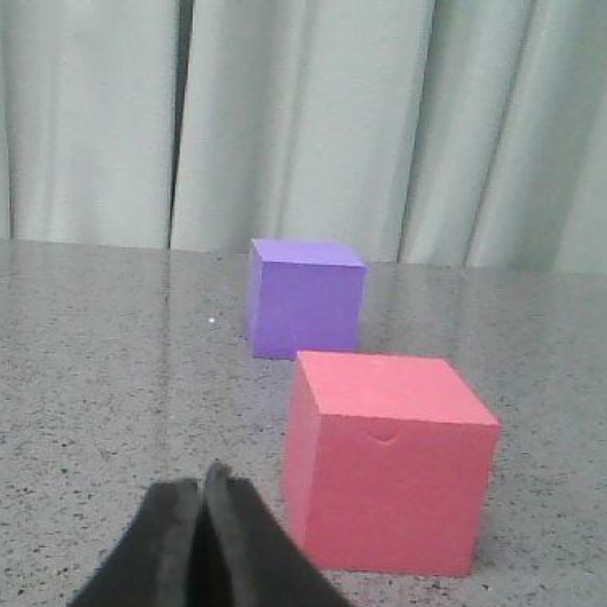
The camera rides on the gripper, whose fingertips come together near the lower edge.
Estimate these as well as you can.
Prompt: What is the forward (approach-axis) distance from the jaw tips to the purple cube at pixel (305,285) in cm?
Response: 34.6

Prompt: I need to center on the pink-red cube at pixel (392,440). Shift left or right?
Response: right

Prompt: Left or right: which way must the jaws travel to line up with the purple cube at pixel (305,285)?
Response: right

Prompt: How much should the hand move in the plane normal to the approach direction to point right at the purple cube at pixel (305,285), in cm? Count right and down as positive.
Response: 6.8, 5.2

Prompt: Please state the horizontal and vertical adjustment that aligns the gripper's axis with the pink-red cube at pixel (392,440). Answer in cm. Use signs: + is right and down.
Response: 6.7, 4.8

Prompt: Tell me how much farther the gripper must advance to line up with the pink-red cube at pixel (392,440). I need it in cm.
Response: 13.9

